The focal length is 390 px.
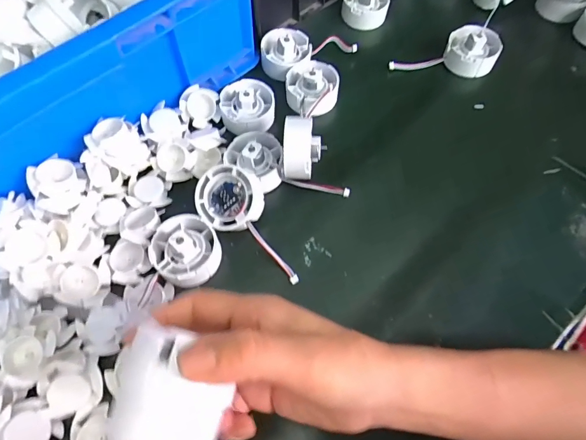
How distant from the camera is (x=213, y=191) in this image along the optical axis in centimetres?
32.9

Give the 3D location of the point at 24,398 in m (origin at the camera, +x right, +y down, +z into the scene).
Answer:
(-0.189, 0.126, 0.272)

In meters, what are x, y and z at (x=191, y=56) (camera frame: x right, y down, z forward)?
(-0.096, -0.154, 0.365)

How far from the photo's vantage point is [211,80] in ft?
1.314

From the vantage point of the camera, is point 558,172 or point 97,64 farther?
point 558,172

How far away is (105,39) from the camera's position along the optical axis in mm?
285

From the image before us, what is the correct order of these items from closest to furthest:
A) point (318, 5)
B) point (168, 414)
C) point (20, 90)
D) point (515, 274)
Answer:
point (168, 414)
point (20, 90)
point (515, 274)
point (318, 5)

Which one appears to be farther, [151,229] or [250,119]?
[250,119]

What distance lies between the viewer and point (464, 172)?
1.166 ft

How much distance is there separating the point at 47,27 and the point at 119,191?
146 millimetres

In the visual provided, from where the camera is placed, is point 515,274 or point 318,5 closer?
point 515,274

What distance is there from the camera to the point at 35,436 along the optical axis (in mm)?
253

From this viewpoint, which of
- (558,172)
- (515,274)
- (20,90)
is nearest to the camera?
(20,90)

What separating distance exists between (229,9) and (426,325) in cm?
32.9

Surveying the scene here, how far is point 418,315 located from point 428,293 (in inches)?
0.74

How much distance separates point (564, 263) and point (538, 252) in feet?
0.069

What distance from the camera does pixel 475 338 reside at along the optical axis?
290mm

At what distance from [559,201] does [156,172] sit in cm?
36.5

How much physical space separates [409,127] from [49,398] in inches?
15.11

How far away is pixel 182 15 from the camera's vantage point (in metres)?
0.324

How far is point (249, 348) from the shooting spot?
0.163 m

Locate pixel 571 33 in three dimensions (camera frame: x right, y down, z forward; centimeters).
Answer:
(32.5, -21.8, 45.1)

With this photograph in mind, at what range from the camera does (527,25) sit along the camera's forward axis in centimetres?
48.5
